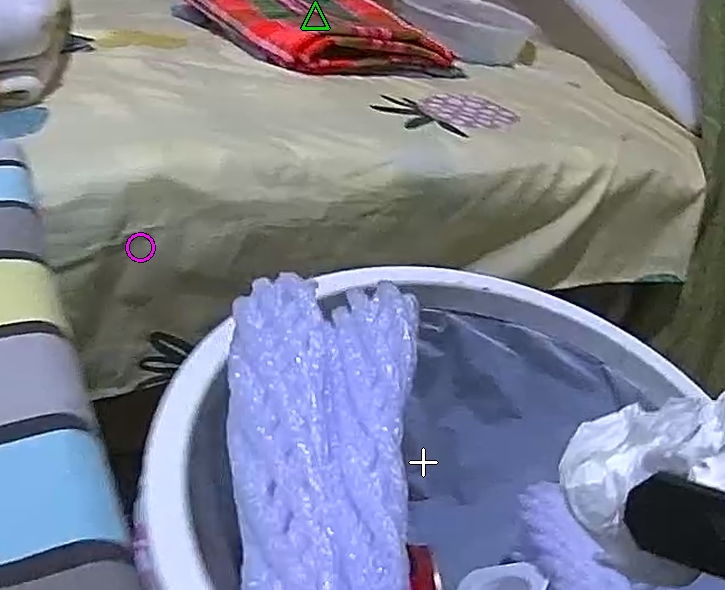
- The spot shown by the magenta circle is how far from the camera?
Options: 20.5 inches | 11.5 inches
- 20.5 inches
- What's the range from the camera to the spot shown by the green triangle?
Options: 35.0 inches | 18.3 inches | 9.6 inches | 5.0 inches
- 35.0 inches
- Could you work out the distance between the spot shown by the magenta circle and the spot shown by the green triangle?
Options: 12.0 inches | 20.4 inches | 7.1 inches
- 20.4 inches
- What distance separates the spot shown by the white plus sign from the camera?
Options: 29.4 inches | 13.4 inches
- 13.4 inches
